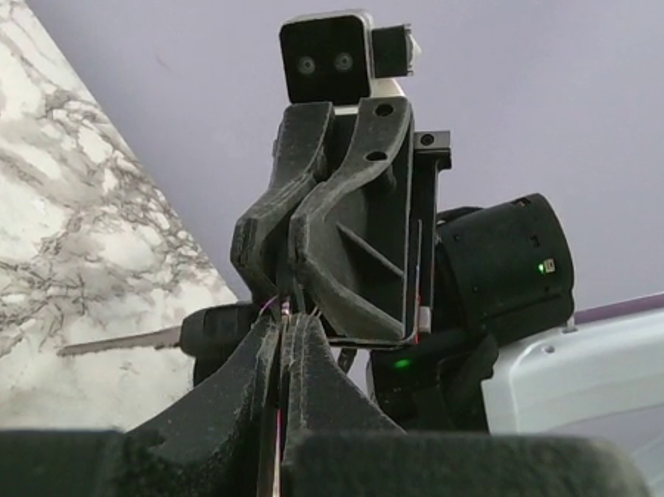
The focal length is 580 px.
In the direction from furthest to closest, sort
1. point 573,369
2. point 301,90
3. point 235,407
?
1. point 573,369
2. point 301,90
3. point 235,407

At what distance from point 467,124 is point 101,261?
39.8cm

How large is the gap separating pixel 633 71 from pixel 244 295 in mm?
480

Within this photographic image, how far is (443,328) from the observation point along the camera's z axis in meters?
0.312

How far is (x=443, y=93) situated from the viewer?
623 millimetres

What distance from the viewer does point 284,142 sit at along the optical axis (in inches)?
9.26

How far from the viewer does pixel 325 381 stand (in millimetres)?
98

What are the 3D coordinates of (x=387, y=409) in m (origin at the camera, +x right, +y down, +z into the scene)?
(0.029, 0.085, 0.306)

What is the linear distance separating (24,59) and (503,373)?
494mm

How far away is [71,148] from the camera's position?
0.507 metres

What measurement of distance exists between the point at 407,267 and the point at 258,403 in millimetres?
139

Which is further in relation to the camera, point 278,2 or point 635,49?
point 278,2

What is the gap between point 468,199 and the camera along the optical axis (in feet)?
2.095

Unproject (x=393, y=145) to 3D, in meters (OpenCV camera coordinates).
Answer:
(0.023, -0.039, 0.221)

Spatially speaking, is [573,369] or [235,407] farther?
[573,369]

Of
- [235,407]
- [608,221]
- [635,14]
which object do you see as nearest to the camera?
[235,407]

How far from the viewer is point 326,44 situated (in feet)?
0.888

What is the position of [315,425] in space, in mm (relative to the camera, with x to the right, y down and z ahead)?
(-2, 24, 79)

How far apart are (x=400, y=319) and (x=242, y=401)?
12.5cm

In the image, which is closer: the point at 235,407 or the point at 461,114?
the point at 235,407

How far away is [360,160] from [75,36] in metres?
0.557

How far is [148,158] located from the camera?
0.656m

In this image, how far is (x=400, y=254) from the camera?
0.219 metres
